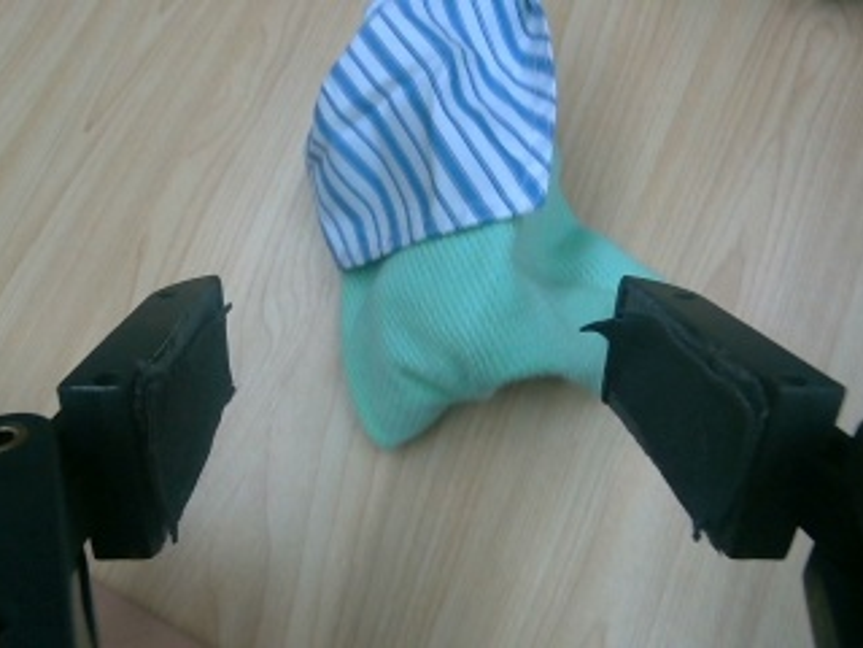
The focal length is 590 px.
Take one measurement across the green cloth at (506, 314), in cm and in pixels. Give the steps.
True span ≈ 11.3 cm
Opposite edges: (350, 392), (626, 255)
Apparent span = √((626 − 350)² + (392 − 255)²) = 308 px
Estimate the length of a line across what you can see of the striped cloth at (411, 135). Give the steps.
True span ≈ 8.8 cm
Opposite edges: (311, 135), (551, 135)
Apparent span = 551 − 311 = 240 px
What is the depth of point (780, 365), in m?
0.072
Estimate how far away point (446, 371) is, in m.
0.189
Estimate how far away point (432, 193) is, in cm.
19.0
